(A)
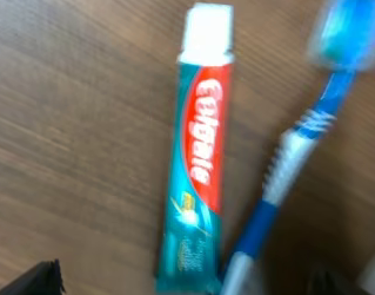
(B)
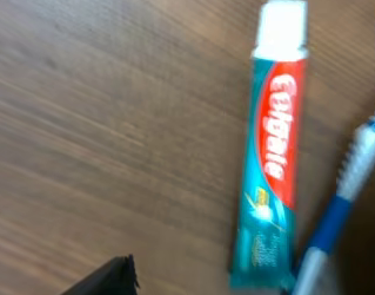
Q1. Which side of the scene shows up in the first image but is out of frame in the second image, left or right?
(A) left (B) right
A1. B

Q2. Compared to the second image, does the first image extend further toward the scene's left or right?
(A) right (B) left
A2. A

